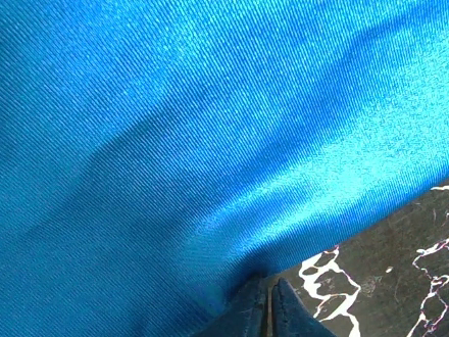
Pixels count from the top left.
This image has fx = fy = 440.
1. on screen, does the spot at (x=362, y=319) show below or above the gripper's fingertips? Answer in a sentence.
In the picture, the spot at (x=362, y=319) is below the gripper's fingertips.
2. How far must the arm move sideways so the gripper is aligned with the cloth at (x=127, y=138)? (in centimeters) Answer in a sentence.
The left/right displacement of the cloth at (x=127, y=138) relative to the tool tip is 2.9 cm left.
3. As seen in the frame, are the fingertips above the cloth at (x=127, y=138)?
No.
